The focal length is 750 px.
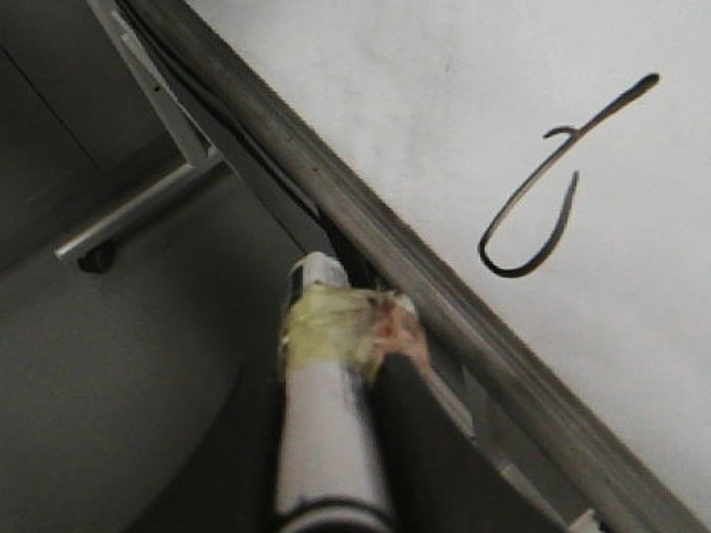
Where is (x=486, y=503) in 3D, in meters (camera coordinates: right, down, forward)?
(0.013, 0.023, 0.076)

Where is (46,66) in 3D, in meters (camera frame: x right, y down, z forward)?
(-0.480, -0.311, 1.133)

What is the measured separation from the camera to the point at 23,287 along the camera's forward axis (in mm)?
1451

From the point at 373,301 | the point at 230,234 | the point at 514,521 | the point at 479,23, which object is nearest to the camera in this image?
the point at 514,521

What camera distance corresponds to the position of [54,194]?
134.9 centimetres

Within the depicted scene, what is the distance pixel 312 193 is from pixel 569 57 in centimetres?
11.2

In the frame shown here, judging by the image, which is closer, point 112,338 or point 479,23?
point 479,23

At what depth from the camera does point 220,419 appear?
0.09 m

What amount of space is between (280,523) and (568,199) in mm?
153

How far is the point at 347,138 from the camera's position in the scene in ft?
0.89

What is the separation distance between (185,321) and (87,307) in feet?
0.69

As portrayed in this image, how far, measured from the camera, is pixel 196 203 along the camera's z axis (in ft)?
4.66

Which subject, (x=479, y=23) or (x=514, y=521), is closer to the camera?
(x=514, y=521)

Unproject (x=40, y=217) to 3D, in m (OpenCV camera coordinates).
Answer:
(-0.589, -0.091, 1.380)

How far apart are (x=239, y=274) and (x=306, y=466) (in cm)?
127.3

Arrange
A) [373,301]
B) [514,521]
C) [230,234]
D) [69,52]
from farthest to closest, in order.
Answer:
1. [230,234]
2. [69,52]
3. [373,301]
4. [514,521]

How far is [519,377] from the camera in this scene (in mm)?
227

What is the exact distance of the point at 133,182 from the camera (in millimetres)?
1395

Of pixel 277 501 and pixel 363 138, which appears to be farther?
pixel 363 138

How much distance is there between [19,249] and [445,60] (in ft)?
4.50

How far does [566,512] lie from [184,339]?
1.15 m

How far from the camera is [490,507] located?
0.247 feet

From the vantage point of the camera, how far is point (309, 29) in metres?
0.28
